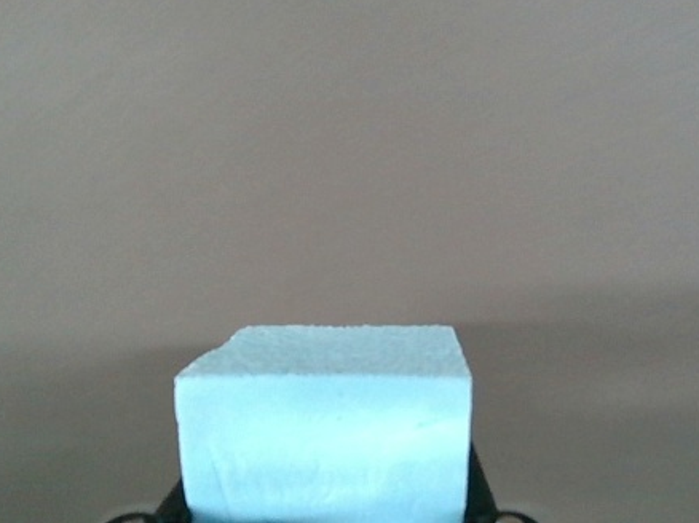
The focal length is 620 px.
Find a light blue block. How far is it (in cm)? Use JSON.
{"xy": [324, 434], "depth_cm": 11.3}
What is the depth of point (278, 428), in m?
0.113
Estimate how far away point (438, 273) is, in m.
0.253
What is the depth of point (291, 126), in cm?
24.2
